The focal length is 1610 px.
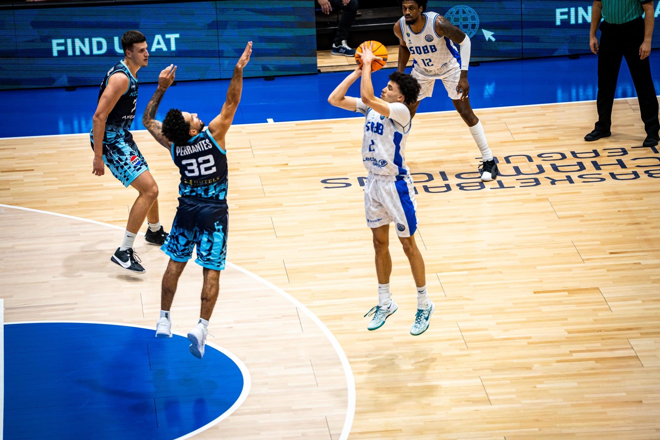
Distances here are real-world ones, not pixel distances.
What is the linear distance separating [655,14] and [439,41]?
9.58 meters

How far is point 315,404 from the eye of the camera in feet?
34.2

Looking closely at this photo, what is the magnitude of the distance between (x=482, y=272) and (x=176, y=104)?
933cm

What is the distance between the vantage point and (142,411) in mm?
10405

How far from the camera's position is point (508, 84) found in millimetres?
22830

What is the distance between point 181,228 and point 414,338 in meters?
2.03

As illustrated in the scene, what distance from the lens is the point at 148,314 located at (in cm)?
1271

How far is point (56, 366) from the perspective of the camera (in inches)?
452

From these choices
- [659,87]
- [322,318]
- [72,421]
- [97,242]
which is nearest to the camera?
[72,421]

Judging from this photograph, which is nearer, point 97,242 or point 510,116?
point 97,242

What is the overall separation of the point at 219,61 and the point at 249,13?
886 millimetres

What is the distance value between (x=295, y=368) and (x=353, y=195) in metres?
5.38

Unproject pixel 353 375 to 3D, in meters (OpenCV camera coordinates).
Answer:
(0.16, 1.06, 10.98)

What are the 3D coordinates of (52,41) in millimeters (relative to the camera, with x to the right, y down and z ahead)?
(-3994, -2569, 23095)

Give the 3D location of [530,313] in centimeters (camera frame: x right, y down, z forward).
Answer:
(152, 71, 1219)

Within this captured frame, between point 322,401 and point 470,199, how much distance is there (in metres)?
5.95

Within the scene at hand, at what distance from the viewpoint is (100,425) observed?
10155 mm

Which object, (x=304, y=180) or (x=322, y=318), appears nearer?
(x=322, y=318)

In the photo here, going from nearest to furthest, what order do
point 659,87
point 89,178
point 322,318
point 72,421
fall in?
point 72,421, point 322,318, point 89,178, point 659,87

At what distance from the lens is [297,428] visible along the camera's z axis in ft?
32.8

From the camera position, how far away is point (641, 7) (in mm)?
17643

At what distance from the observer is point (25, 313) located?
12.8 meters

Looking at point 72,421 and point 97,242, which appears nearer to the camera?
point 72,421
